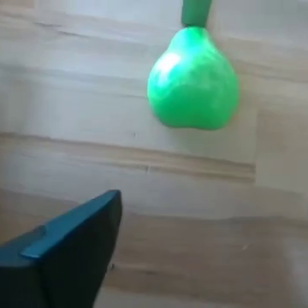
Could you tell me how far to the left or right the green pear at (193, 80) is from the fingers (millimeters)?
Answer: 8 millimetres to the left
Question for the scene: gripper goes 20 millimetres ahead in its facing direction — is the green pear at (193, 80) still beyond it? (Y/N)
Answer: Y
